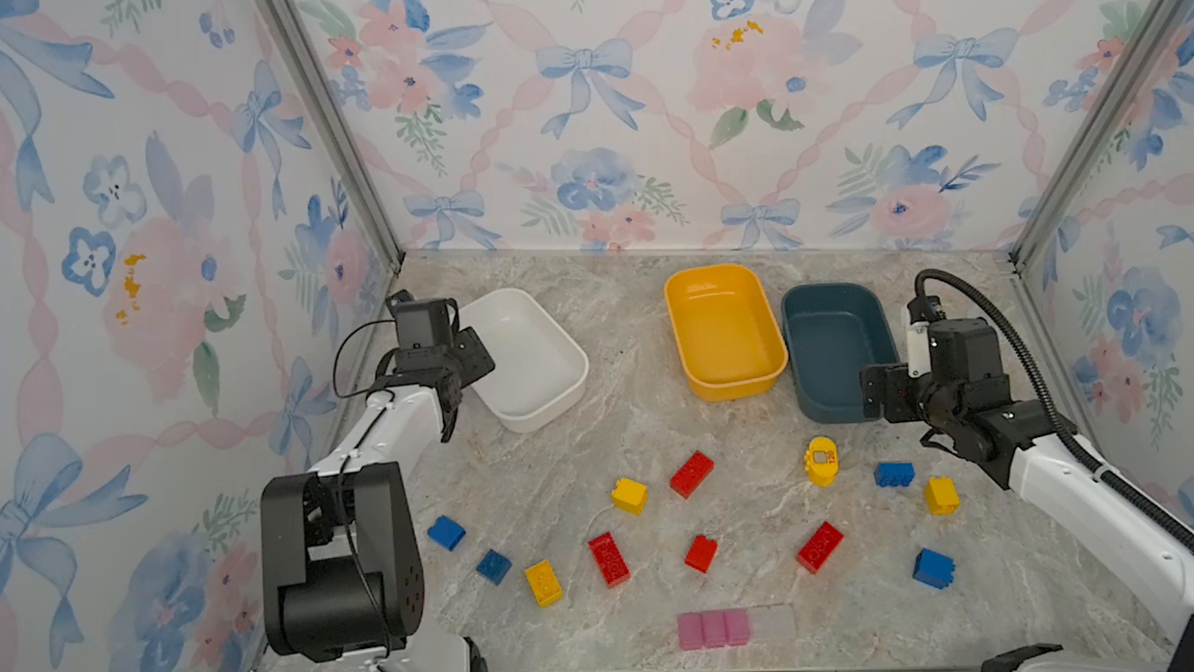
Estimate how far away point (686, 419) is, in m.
1.012
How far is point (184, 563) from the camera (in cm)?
74.1
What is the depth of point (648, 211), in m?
1.196
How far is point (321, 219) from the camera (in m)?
1.039
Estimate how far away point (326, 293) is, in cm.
105.1
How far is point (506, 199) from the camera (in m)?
1.173
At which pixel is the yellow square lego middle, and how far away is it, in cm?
(628, 495), 90.9 cm
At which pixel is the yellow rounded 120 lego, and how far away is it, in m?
(822, 452), 0.946 m
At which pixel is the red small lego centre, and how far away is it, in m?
(702, 550), 0.881 m
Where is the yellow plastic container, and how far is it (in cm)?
(725, 332), 116.4 cm
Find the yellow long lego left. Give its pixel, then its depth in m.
(542, 574), 0.848 m
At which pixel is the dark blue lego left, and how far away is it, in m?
(494, 566), 0.858 m
